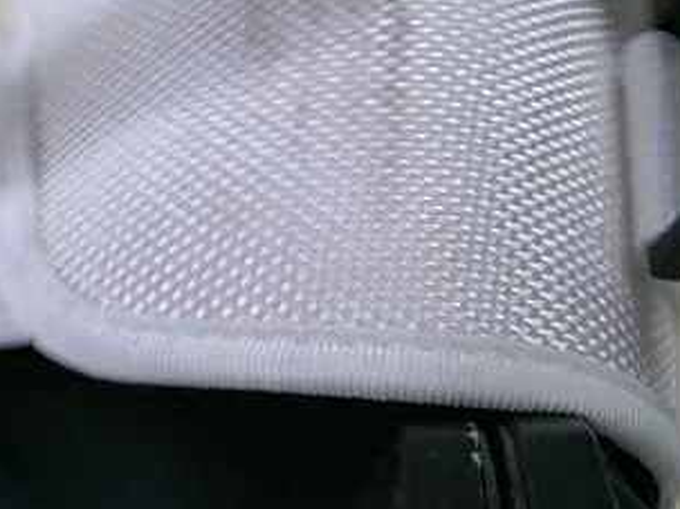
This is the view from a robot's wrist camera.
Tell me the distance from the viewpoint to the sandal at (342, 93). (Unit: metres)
I'd say 0.101 m.
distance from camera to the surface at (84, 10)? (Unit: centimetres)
It's roughly 13.4 cm from the lens.
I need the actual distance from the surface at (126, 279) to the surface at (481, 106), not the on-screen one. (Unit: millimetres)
I get 44 mm.
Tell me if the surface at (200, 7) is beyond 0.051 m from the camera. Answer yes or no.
Yes
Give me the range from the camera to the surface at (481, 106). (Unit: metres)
It's roughly 0.100 m from the lens.
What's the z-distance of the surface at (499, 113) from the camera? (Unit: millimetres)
About 100 mm.
